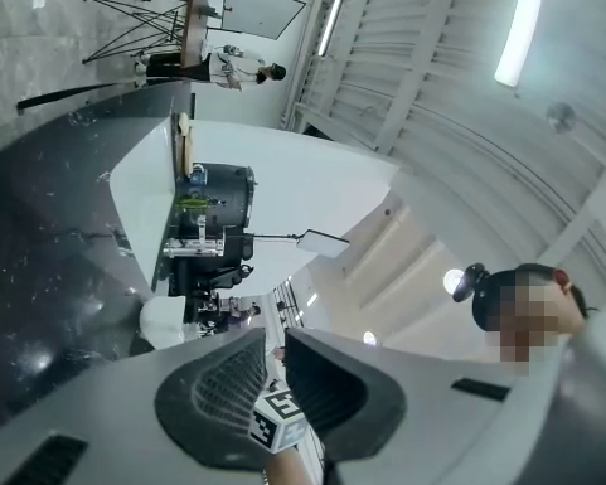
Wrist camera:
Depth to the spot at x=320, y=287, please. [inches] 302.4 in
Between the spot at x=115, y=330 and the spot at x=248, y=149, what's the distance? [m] 1.352 m
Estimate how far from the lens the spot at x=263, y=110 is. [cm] 398.0 cm
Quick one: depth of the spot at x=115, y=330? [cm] 17.4 cm
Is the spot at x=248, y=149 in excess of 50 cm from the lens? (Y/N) Y
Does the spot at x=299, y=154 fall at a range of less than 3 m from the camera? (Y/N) Y
